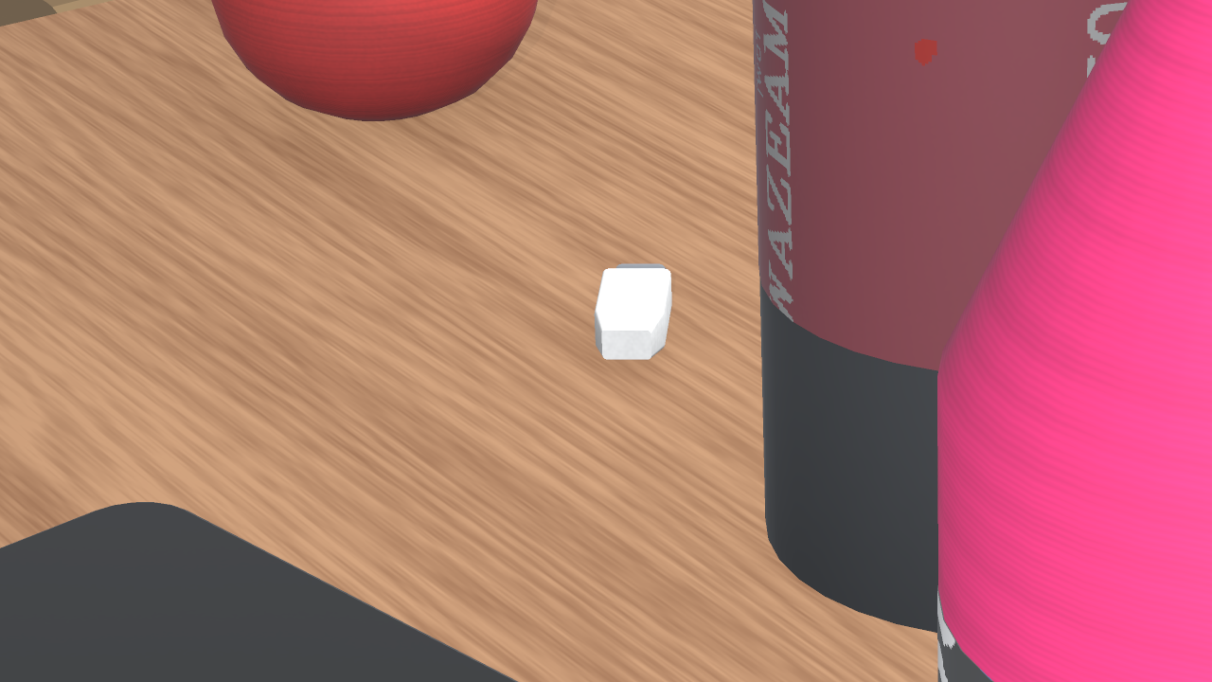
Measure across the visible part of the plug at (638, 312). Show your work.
Physical size ≈ 1.2 cm
Edge pixels: (595, 312), (669, 312)
Size in the image = 669 − 595 = 74 px
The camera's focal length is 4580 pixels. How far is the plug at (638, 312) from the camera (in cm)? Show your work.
Depth = focal length × physical size ÷ size in the image = 4580 × 1.2 ÷ 74 = 74.3 cm
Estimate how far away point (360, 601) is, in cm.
63.0
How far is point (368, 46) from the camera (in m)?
0.788
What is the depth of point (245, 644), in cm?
61.9
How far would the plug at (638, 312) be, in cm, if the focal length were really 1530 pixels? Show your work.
Depth = focal length × physical size ÷ size in the image = 1530 × 1.2 ÷ 74 = 24.8 cm
